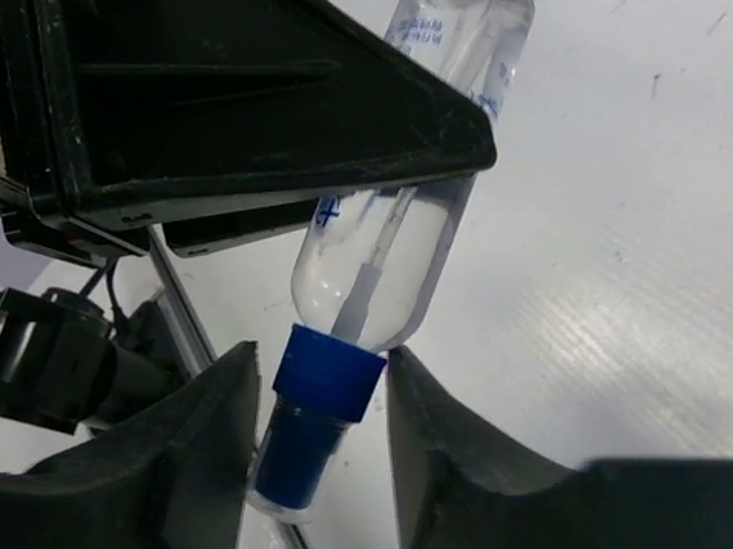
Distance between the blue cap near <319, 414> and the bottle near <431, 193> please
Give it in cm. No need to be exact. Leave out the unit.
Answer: 5
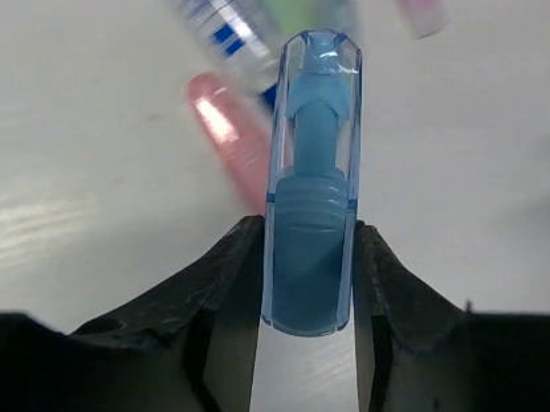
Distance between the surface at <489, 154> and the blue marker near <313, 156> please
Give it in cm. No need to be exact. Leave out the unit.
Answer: 23
